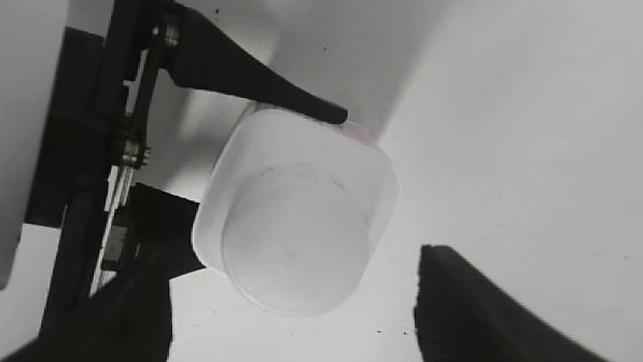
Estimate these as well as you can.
How far would my fingertips travel in a straight line to get to the round cap, in metres? 0.016 meters.
